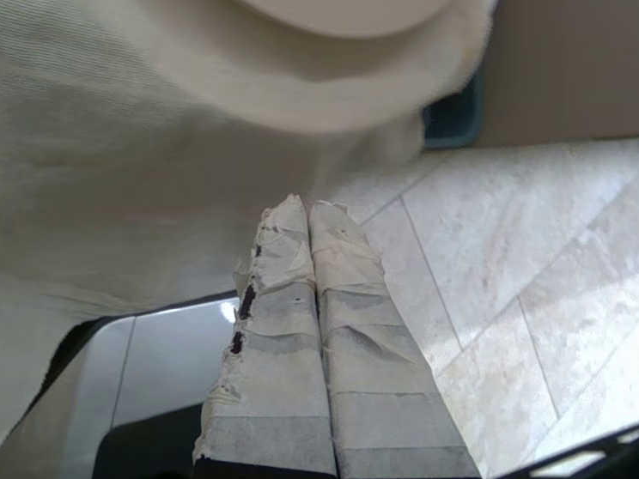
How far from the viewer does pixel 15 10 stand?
15.7 centimetres

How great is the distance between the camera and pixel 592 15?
284 mm

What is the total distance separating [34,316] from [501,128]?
282mm

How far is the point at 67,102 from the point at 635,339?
1543mm

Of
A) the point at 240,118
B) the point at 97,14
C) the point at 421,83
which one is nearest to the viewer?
the point at 97,14

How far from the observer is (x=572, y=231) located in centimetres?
124.2

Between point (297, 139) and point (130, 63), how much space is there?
0.245ft

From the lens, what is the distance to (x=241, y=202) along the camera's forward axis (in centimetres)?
27.3

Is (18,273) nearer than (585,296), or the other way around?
(18,273)

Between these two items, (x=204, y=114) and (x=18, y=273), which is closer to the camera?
(x=204, y=114)

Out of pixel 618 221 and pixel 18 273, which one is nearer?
pixel 18 273

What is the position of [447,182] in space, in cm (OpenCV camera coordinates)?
(21.9, -9.9, 101.0)

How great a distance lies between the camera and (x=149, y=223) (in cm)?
26.4

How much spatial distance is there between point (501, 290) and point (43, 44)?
3.483 ft

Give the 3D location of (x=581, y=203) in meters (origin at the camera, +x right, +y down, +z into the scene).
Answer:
(0.555, -0.076, 1.255)

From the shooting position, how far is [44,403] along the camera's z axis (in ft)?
1.343

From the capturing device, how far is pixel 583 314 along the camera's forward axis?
129.0 cm

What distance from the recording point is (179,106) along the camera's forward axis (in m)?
0.194

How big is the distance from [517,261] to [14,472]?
0.975m

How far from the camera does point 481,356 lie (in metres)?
1.100

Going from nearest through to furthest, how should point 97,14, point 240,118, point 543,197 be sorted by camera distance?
point 97,14
point 240,118
point 543,197

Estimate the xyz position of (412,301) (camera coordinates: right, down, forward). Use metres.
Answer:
(0.157, 0.108, 0.983)

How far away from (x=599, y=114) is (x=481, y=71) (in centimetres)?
7.3
